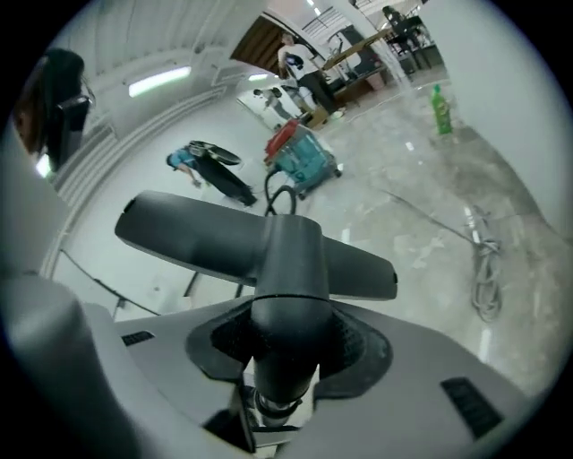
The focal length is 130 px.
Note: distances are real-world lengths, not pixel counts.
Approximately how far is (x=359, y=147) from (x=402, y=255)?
823 mm

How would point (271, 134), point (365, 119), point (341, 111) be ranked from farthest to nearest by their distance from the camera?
point (271, 134) > point (341, 111) > point (365, 119)

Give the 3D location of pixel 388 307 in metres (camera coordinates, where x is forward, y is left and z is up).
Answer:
(0.278, -0.254, -0.199)

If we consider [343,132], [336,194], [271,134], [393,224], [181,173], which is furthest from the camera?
[271,134]

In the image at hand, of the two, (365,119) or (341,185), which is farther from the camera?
(365,119)

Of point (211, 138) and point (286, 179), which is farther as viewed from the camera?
point (211, 138)

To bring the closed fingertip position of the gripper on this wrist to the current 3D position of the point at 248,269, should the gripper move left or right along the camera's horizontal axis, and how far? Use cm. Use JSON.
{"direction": "left", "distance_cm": 2.4}

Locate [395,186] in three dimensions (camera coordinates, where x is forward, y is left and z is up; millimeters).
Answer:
(451, -422, 179)

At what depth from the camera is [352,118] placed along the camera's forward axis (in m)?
1.239

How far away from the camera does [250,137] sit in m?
3.290

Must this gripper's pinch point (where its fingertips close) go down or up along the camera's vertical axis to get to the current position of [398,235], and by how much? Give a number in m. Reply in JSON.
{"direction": "up", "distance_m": 0.040}

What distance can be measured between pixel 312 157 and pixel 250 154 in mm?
3222

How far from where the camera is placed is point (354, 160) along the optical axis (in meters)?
0.746

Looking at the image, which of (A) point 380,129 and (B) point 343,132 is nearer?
(A) point 380,129

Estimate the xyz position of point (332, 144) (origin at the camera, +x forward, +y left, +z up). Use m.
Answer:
(1.161, -0.412, 0.846)

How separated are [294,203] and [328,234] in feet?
0.990

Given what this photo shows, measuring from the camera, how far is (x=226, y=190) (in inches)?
70.83

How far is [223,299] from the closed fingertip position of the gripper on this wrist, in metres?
1.142

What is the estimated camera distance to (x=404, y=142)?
20.19 inches

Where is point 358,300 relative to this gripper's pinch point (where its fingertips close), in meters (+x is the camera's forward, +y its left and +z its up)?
(0.236, -0.204, -0.149)

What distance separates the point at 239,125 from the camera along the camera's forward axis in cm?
307.9

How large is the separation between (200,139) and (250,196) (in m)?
2.218

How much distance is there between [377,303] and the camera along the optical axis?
303 mm

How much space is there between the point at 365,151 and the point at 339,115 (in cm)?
154.0

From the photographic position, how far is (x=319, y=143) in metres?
0.767

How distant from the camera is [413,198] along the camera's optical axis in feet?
1.222

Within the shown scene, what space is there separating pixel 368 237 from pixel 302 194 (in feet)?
1.894
